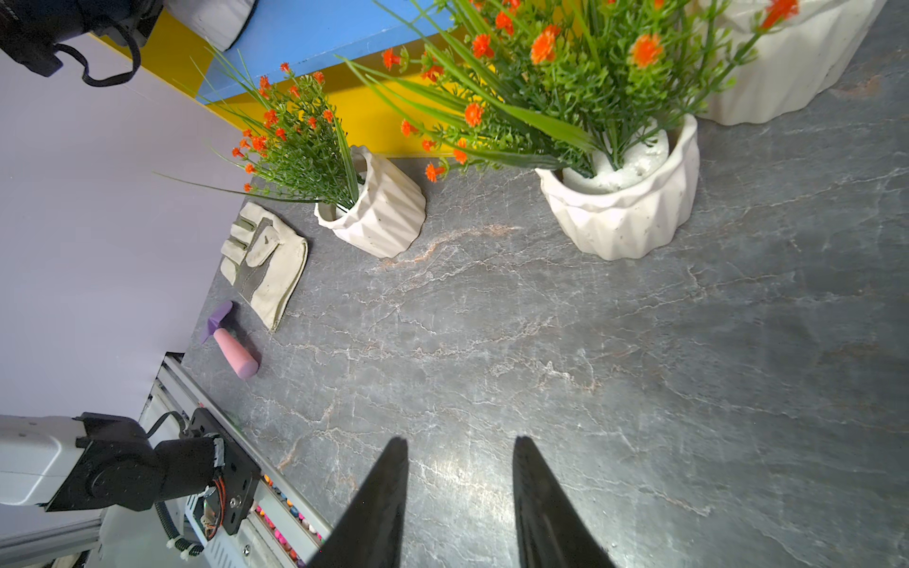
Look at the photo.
### For alignment with the white faceted orange-flowered pot at (806, 52), what lateral step should the arm take (cm)? Positive means right.
18.3

### The white faceted orange-flowered pot at (806, 52) - up or down from the tool axis in the wrist image?
up

### if the hand moves 5.8 cm straight ahead, does it still fall short of the white faceted orange-flowered pot at (806, 52)
Yes.

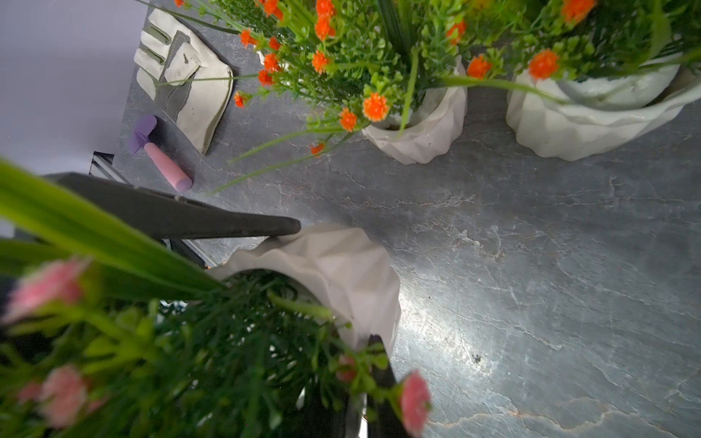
### For alignment with the white pot at (573, 131), what lateral step should the arm take (cm)? Positive means right.
13.4

### The white pot at (573, 131) - up or down from the tool axis in the wrist image?
up

### if the hand moves 7 cm straight ahead, does it still fall short of the white pot at (573, 131)
Yes.

